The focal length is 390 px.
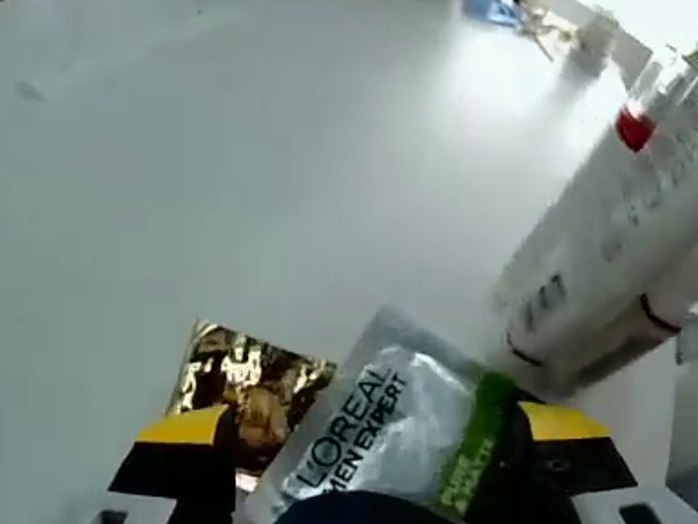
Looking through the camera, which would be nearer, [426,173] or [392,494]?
[392,494]

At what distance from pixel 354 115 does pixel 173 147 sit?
144 mm

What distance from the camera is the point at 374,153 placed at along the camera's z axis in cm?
26.6

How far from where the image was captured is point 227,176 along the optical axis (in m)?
0.22

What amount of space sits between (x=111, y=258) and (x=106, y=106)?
0.15 meters

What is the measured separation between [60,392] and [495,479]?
0.20 m

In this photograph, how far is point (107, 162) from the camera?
0.678 feet

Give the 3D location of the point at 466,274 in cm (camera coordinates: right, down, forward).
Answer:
(6.9, 0.8, 21.7)

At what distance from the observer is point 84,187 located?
191mm

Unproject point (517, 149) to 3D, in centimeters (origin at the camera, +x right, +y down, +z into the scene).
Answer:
(15.8, -10.4, 32.5)

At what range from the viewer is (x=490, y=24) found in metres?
0.66

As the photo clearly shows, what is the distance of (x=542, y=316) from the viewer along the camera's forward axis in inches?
5.46

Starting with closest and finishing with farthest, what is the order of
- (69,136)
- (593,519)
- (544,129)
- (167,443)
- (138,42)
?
(593,519), (167,443), (69,136), (138,42), (544,129)

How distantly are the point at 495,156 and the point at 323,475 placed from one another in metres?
0.28

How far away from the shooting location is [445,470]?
0.473 ft

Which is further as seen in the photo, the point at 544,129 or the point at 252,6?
the point at 252,6

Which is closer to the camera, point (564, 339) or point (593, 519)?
point (593, 519)

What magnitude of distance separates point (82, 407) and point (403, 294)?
166 mm

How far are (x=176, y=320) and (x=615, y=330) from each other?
0.626 ft

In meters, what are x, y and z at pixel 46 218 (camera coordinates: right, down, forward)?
(-0.177, -0.023, 0.172)

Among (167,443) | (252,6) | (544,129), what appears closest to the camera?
(167,443)

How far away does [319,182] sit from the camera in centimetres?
23.5

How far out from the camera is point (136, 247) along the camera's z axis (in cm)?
17.8
